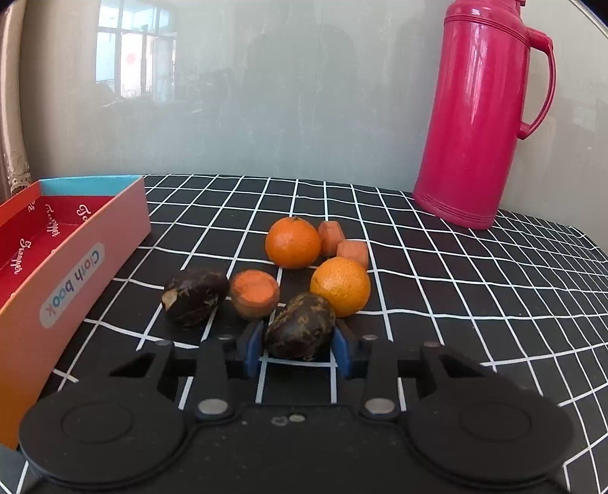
sensor-to-pixel (290, 296) distance:
20.3 centimetres.
sensor-to-pixel (104, 241) distance:
17.6 centimetres.
sensor-to-pixel (297, 67) distance:
34.4 centimetres.
sensor-to-pixel (476, 67) distance:
23.2 centimetres.
